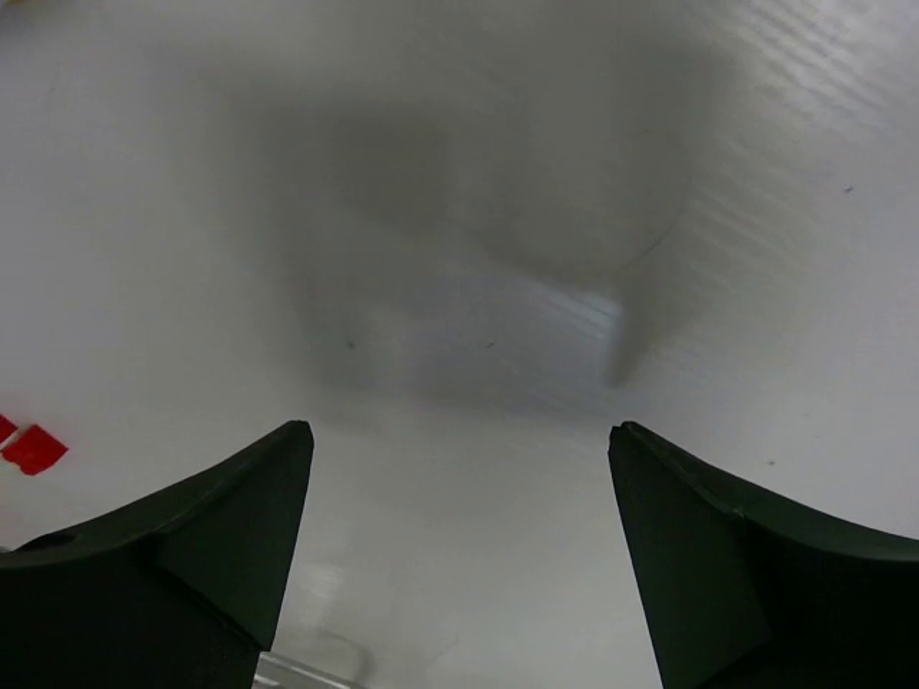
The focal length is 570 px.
Input: Looking down the gripper's axis, how far ahead of the tips is the red lego brick seen at x=36, y=448? Report lengths in mm.
Output: 36
Input: lateral offset of the red lego brick seen at x=36, y=448 from the gripper fingers? Report lengths in mm.
Output: left by 169
